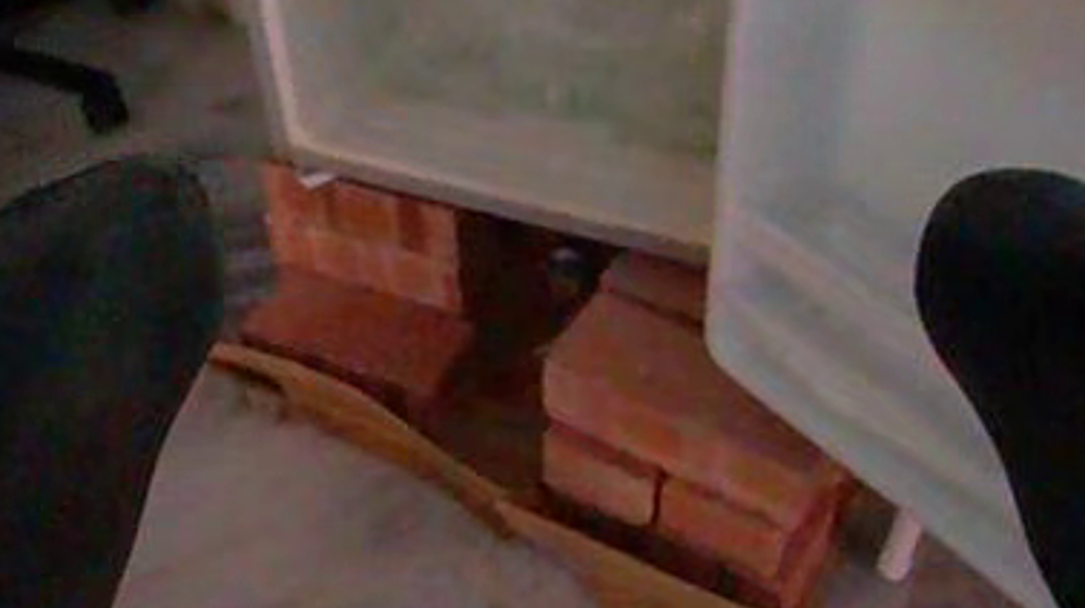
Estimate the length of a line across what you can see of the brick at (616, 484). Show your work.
Actual span ≈ 9.0 cm
Opposite edges: (544, 454), (655, 501)
Span in the image = √((655 - 544)² + (501 - 454)²) = 121 px
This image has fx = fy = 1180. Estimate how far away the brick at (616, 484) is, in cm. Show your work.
Distance = focal length × actual span / span in the image = 1180 × 9.0 / 121 = 87.8 cm
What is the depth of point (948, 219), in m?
0.10
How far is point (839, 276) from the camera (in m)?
0.64
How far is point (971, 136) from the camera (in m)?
0.60
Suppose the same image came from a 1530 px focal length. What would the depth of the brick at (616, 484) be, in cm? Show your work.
Distance = focal length × actual span / span in the image = 1530 × 9.0 / 121 = 113.8 cm
